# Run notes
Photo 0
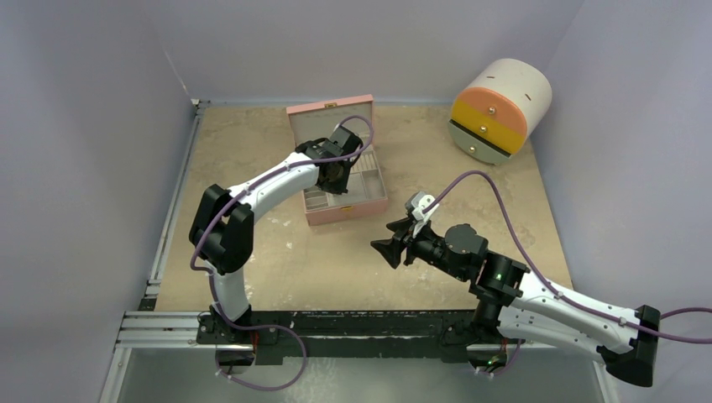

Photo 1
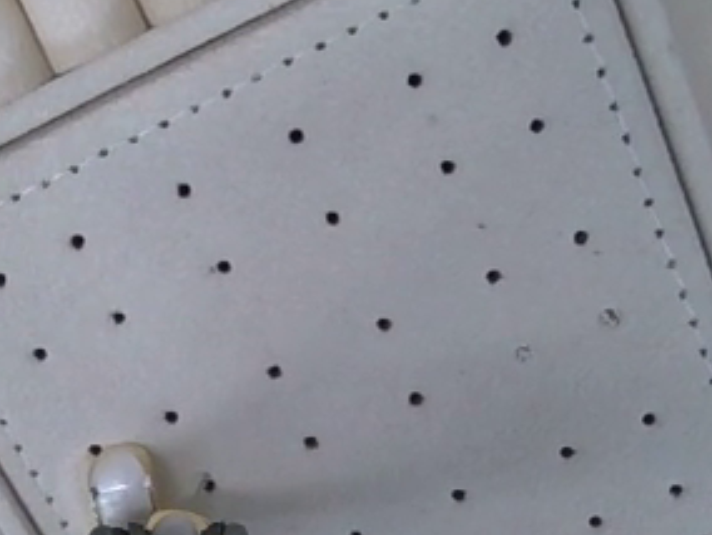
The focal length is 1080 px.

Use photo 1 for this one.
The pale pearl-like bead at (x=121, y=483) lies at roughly 147 mm from the camera.
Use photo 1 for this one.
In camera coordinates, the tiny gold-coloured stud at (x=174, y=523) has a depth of 135 mm.
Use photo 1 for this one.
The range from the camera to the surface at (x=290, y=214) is 144 mm.
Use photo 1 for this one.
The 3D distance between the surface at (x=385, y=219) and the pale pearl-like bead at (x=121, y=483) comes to 51 mm.
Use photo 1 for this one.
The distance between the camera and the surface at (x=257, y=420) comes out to 151 mm.
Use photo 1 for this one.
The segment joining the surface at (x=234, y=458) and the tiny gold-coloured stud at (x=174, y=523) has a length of 19 mm.
